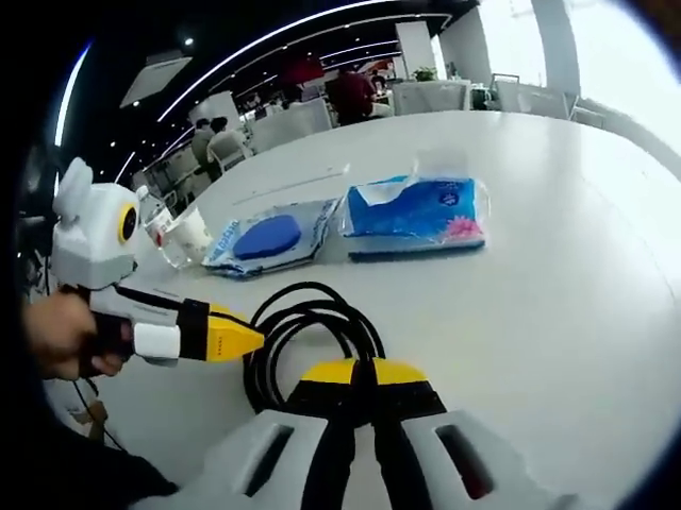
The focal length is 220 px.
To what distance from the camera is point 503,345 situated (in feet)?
0.41

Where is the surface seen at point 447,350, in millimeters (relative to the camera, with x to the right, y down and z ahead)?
(63, 64, 139)

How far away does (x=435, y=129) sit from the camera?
540 mm

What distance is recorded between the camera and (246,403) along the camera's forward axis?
0.14 meters

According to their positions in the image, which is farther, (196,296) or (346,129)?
(346,129)

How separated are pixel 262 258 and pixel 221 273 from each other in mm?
72

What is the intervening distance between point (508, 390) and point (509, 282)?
93 millimetres

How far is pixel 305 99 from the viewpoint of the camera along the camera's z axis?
2.55 metres

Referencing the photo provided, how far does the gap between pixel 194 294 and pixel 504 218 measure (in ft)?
1.39

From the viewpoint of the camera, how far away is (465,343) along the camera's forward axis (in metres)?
0.14

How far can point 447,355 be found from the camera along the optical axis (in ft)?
0.45

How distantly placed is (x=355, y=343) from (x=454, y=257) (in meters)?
0.12

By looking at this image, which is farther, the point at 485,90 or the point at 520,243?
the point at 485,90

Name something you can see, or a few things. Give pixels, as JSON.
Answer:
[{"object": "worktop", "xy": [552, 308]}]

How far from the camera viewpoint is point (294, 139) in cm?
112.6

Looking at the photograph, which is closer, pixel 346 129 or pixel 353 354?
pixel 353 354

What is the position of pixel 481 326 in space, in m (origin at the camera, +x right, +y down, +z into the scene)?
(0.092, 0.050, 0.143)

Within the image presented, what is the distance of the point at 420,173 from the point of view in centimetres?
20.3
